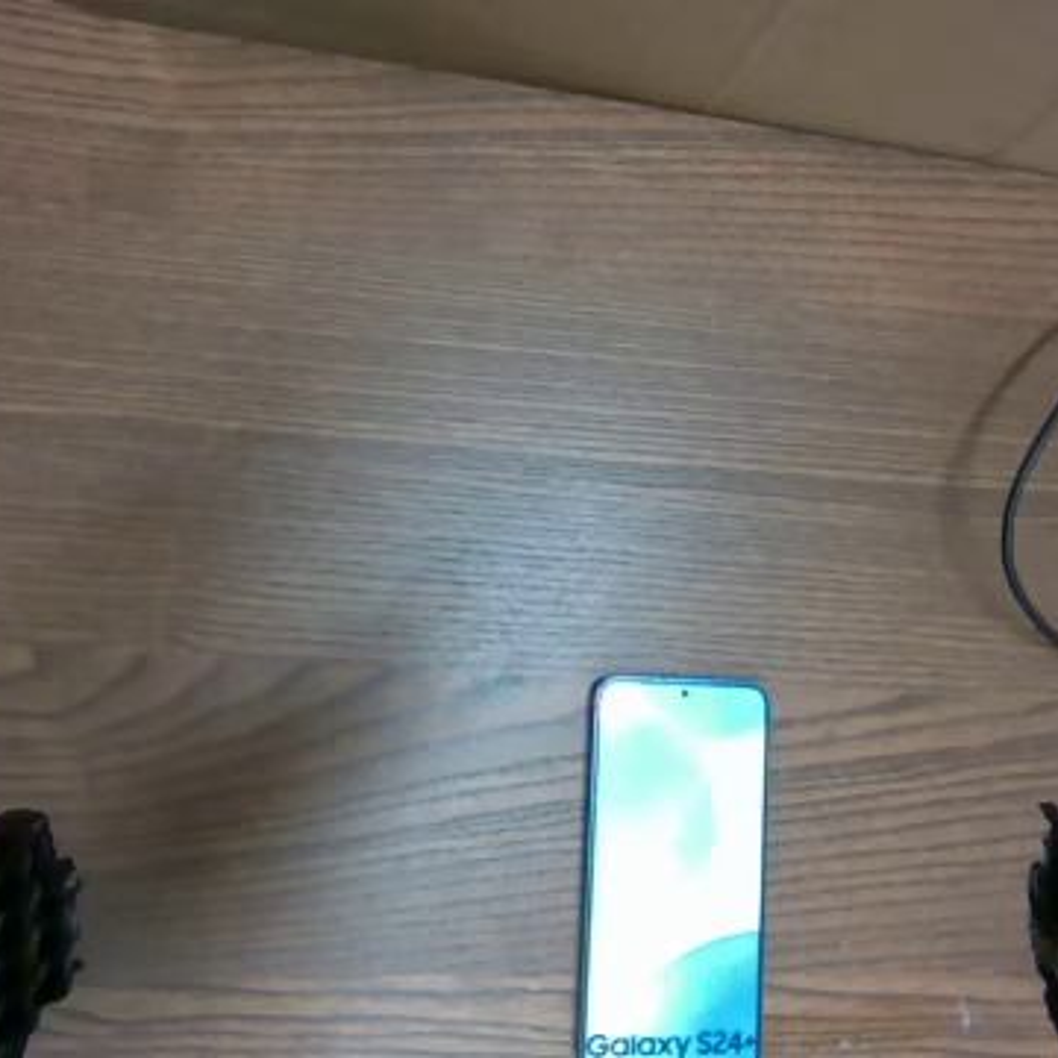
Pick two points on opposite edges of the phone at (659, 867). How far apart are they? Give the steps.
Physical size ≈ 7.3 cm
Opposite edges: (589, 866), (763, 870)
Size in pixels = √((763 − 589)² + (870 − 866)²) = 174 px
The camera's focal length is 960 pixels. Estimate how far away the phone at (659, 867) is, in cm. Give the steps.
Depth = focal length × physical size ÷ size in pixels = 960 × 7.3 ÷ 174 = 40.3 cm
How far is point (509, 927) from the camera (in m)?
0.379
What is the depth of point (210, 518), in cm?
37.3
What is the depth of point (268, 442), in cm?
38.0
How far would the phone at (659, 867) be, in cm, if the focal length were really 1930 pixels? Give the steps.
Depth = focal length × physical size ÷ size in pixels = 1930 × 7.3 ÷ 174 = 81.0 cm
